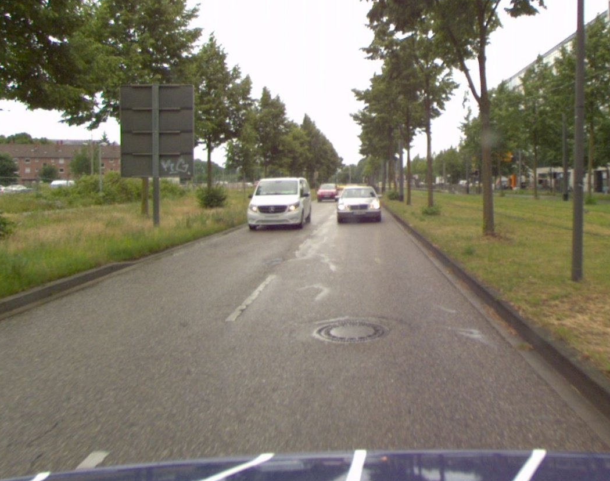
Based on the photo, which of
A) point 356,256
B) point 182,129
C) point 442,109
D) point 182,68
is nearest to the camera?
point 356,256

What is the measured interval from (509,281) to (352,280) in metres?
2.67

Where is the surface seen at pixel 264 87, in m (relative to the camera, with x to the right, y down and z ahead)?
(-3.86, -15.13, 51.70)

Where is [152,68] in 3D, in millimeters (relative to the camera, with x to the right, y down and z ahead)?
(-6349, -7318, 22601)

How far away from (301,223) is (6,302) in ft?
38.4

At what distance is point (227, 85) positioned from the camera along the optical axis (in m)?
31.1

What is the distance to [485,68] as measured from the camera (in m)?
11.7

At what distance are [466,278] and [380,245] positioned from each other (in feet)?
18.1

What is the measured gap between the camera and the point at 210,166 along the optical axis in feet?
107

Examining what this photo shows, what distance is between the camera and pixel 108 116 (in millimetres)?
21926

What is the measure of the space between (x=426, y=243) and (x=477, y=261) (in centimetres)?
349

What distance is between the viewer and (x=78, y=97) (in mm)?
12880

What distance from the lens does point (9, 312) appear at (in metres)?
7.38

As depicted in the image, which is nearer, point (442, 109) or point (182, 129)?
point (182, 129)

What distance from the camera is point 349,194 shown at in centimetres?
2297

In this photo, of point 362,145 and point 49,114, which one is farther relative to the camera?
point 362,145

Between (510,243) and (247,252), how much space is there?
6310 millimetres

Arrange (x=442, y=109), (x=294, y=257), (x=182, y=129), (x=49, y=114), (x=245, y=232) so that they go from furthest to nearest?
(x=442, y=109) → (x=245, y=232) → (x=182, y=129) → (x=49, y=114) → (x=294, y=257)

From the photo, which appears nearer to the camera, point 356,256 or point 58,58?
point 356,256

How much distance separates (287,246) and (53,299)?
6.79 meters

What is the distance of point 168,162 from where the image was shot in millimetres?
17634

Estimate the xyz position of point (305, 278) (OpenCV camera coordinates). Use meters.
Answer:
(0.06, 0.64, 9.43)

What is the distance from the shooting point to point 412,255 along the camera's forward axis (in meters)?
11.5
